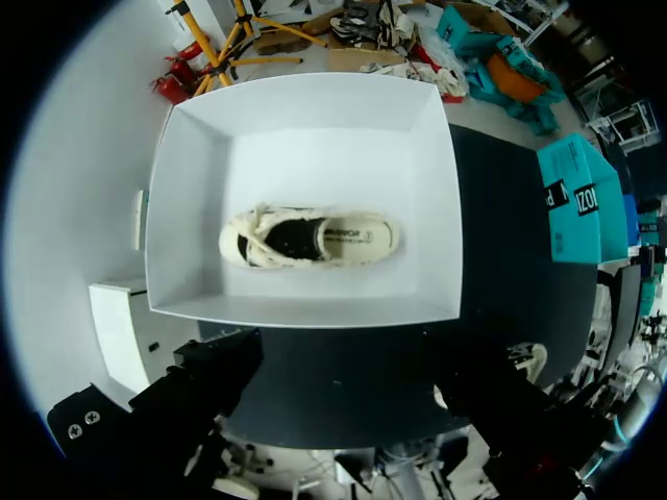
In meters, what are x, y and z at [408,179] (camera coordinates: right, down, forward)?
(0.116, -0.129, 0.346)

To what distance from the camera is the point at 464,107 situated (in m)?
1.130

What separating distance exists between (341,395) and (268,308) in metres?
0.224

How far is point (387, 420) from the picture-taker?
0.348 metres

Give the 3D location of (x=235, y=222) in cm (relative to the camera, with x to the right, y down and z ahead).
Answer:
(-14.3, -4.6, 27.6)

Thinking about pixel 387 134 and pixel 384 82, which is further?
pixel 387 134

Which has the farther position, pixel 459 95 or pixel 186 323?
pixel 459 95

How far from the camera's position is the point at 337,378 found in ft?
1.134

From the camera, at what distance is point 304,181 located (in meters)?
0.343

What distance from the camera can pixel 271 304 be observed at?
0.292 metres

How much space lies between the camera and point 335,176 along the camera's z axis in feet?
1.128

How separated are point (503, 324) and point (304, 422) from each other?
455mm

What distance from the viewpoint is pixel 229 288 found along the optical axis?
1.120 ft

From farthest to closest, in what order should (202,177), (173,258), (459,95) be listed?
(459,95) → (202,177) → (173,258)

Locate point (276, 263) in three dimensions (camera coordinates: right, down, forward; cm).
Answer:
(-7.8, 0.9, 26.6)

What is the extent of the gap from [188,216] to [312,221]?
21.6cm

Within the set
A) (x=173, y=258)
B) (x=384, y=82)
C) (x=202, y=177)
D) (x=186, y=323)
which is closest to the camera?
(x=384, y=82)

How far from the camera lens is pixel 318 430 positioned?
347mm

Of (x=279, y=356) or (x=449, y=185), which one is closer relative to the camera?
(x=449, y=185)

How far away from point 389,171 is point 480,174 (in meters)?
0.196

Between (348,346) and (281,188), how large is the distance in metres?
0.284

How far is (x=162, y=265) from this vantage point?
23.4 cm

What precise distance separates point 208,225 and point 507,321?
61.5 centimetres
